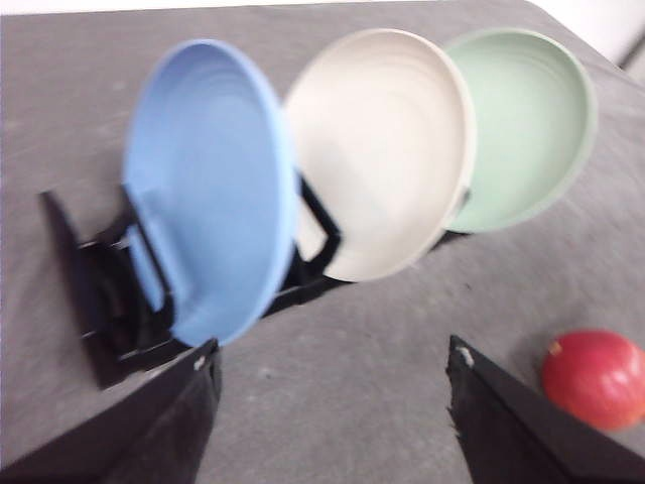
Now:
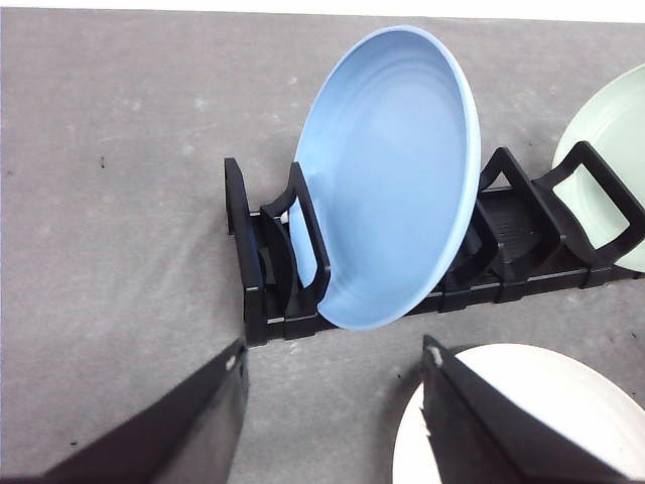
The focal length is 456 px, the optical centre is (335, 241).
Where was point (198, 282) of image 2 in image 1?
[35, 330]
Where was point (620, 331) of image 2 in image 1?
[457, 285]
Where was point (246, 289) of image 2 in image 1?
[83, 335]
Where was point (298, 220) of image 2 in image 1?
[139, 243]
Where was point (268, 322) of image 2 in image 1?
[121, 358]
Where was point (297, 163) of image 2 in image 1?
[124, 185]
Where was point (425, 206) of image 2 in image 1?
[256, 215]
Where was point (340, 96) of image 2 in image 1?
[158, 109]
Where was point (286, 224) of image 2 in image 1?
[126, 249]
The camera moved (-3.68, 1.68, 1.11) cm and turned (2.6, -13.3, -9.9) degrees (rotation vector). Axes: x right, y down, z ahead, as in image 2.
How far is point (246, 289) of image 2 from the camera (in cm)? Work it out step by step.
Same point in image 1: (83, 335)
Lens distortion: small
Corrected for the turn = (83, 335) rotated by (-2.6, 13.3, 9.9) degrees = (193, 314)
Disparity in x = 193 - 246 = -53 px
Pixels from centre = 193 - 335 = -142 px
Depth = (focal length * move right - pixels from centre * move ahead) / disparity = (456 * (-3.68) - (-142) * 1.11) / (-53) = (-1678.08 - (-157.62)) / (-53) = -1520.46 / (-53) = 28.7 cm
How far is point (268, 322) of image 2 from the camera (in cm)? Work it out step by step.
Same point in image 1: (121, 358)
Lens distortion: small
Corrected for the turn = (121, 358) rotated by (-2.6, 13.3, 9.9) degrees = (221, 343)
Disparity in x = 221 - 268 = -47 px
Pixels from centre = 221 - 335 = -114 px
Depth = (focal length * move right - pixels from centre * move ahead) / disparity = (456 * (-3.68) - (-114) * 1.11) / (-47) = (-1678.08 - (-126.54)) / (-47) = -1551.54 / (-47) = 33.0 cm
